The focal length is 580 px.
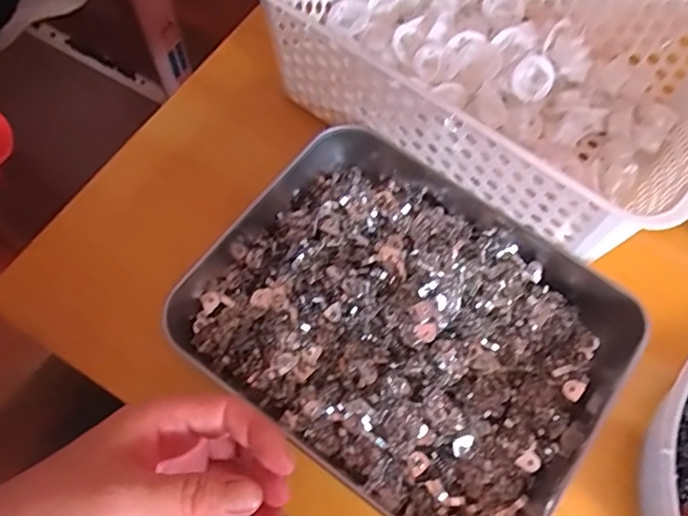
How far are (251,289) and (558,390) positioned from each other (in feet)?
0.691

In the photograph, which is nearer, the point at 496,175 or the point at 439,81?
the point at 496,175

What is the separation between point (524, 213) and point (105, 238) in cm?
30.4

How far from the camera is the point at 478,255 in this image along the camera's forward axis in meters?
0.382

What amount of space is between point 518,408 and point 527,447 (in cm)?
2.4

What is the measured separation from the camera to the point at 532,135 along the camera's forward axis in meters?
0.438

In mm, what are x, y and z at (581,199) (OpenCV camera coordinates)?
(131, -32, 320)

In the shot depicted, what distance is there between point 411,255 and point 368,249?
2.9cm

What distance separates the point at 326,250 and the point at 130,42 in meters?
0.928

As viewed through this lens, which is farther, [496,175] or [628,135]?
[628,135]

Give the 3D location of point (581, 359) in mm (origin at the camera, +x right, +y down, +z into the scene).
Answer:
(158, 67, 379)

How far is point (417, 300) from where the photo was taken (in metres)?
0.371

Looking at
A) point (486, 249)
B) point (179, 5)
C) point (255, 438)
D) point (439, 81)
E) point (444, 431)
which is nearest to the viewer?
point (255, 438)

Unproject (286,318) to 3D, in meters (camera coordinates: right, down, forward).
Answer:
(-0.037, 0.040, 0.373)

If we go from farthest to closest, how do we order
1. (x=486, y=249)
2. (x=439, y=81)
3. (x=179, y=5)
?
(x=179, y=5), (x=439, y=81), (x=486, y=249)

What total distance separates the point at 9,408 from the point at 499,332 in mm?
378

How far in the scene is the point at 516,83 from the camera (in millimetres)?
442

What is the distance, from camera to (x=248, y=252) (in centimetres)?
39.8

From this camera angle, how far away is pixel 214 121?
46.2cm

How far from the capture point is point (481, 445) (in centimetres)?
34.2

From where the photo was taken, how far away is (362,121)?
1.346ft

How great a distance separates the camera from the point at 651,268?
1.457ft

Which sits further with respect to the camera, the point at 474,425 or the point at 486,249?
the point at 486,249
